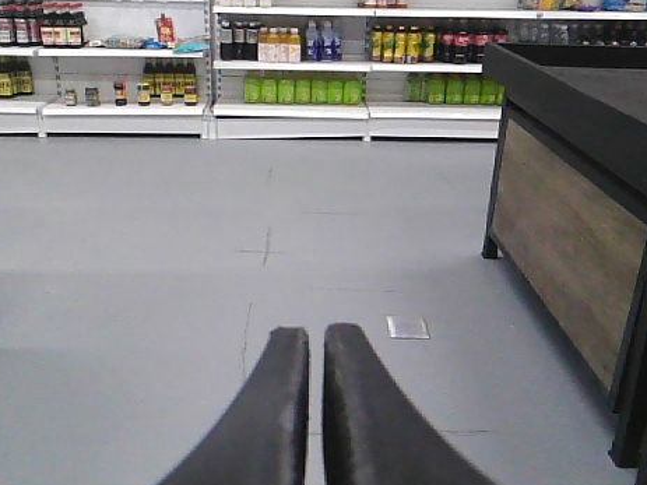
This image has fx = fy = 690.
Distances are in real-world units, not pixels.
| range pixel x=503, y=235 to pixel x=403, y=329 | 1.8 feet. |
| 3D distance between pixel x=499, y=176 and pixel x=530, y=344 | 2.0 feet. |
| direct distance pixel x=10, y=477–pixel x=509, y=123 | 5.6 feet. |
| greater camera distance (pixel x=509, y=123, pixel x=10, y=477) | Pixel x=509, y=123. |
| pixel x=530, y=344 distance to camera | 6.5 feet. |
